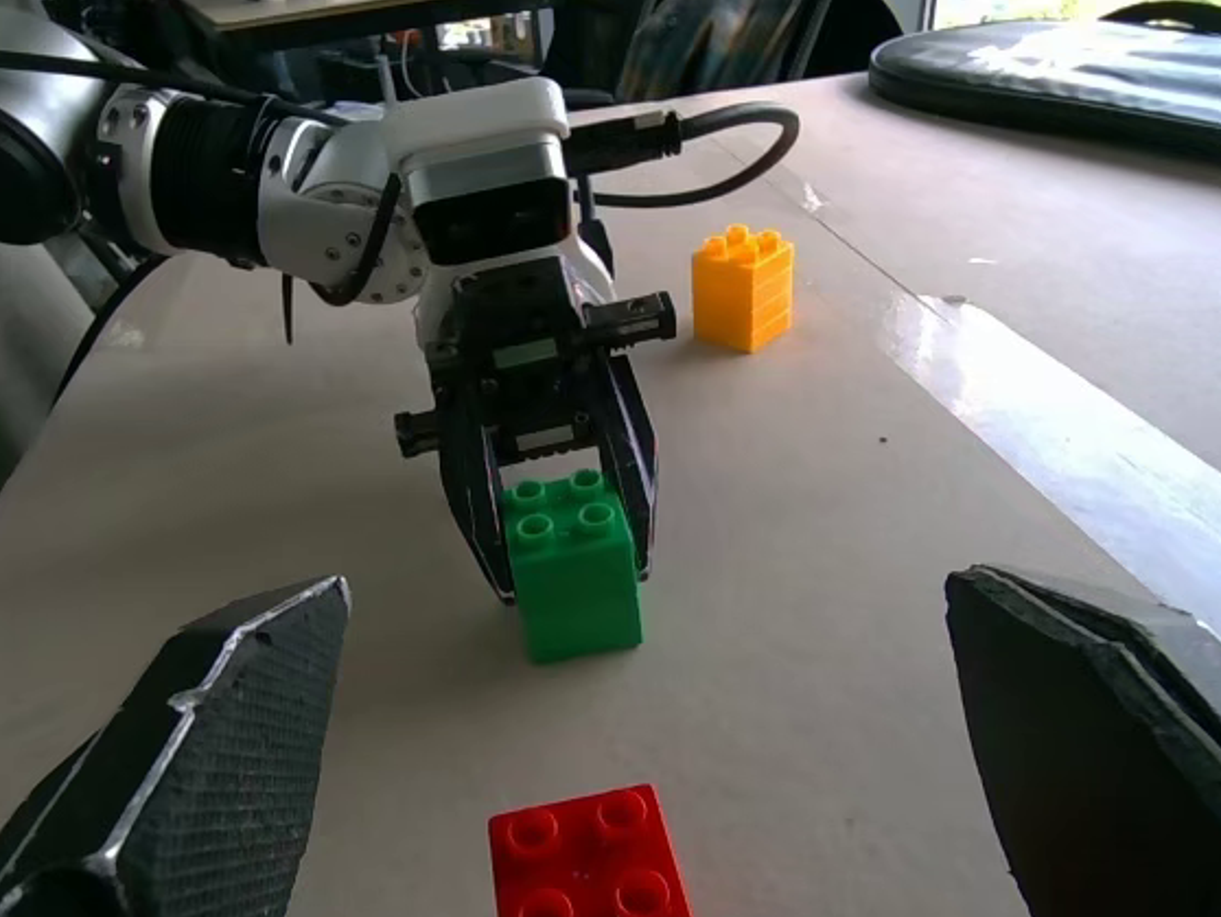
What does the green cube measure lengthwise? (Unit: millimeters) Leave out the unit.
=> 47
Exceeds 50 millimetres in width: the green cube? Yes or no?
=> No
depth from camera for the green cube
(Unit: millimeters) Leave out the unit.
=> 221
